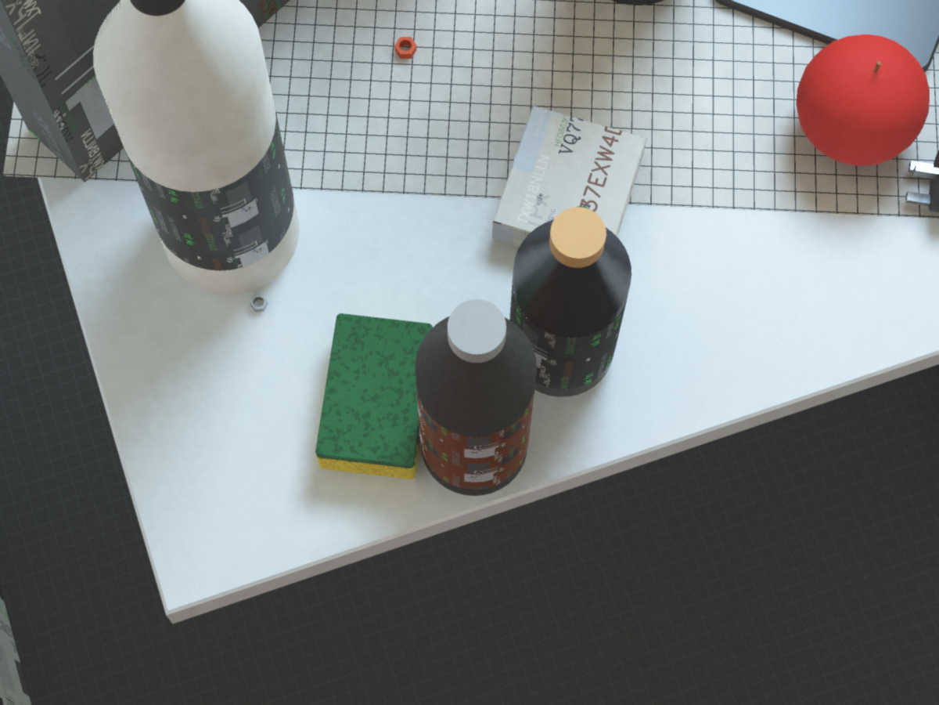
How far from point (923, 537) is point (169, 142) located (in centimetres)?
117.0

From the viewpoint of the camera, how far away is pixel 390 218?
1163mm

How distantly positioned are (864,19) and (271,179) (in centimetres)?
43.1

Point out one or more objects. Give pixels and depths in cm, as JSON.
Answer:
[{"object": "box", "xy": [566, 174], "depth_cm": 114.3}, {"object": "bottle", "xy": [475, 399], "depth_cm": 95.1}]

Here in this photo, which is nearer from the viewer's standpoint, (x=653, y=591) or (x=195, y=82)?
(x=195, y=82)

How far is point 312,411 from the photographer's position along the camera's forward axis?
3.669ft

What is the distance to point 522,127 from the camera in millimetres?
1185

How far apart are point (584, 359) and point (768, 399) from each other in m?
0.137

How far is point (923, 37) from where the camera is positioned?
1.200 metres

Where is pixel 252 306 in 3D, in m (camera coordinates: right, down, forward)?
(-0.138, -0.029, 1.138)

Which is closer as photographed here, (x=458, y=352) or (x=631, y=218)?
(x=458, y=352)

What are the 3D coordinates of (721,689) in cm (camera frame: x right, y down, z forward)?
(25.5, 34.2, 182.3)

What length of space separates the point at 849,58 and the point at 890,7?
11.1 centimetres

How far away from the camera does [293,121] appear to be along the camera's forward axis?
1186 mm

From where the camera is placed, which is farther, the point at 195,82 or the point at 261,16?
the point at 261,16

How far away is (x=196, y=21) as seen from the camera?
893 millimetres

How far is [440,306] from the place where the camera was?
3.748 feet

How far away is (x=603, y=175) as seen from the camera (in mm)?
1143
